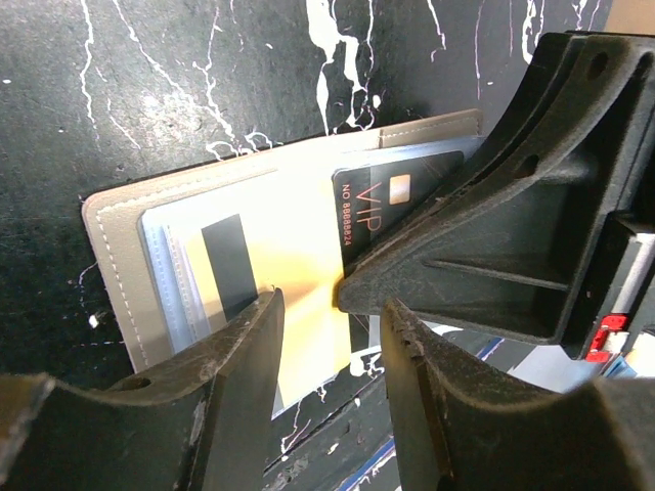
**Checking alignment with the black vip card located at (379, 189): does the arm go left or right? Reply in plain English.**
With the gripper as reference, the black vip card located at (379, 189) sits to the right.

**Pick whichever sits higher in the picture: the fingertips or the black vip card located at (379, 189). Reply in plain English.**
In the picture, the black vip card located at (379, 189) appears higher than the fingertips.

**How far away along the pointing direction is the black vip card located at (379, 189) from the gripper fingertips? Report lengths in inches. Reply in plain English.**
Along the gripper's pointing direction, the black vip card located at (379, 189) lies ahead of the fingertips by 1.8 in.

